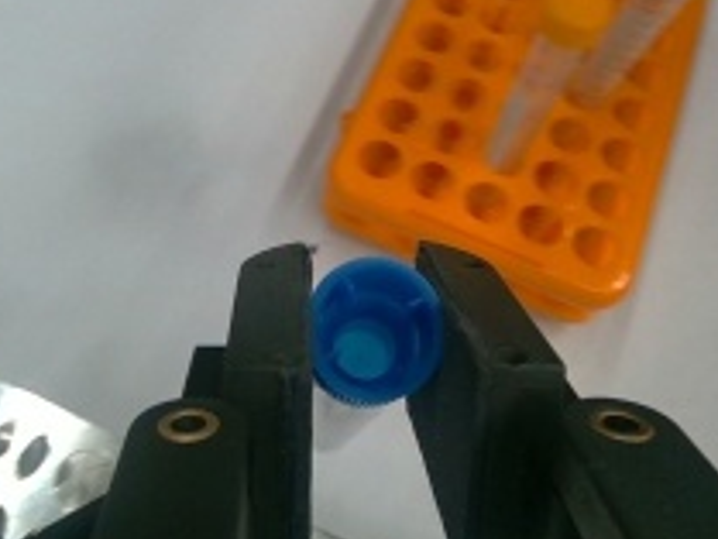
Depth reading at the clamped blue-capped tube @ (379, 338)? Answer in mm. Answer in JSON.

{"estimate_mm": 97}

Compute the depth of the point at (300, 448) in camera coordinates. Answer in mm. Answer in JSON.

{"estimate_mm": 78}

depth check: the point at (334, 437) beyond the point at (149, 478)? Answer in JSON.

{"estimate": true}

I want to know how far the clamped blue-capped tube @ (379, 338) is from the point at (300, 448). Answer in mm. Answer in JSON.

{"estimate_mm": 23}

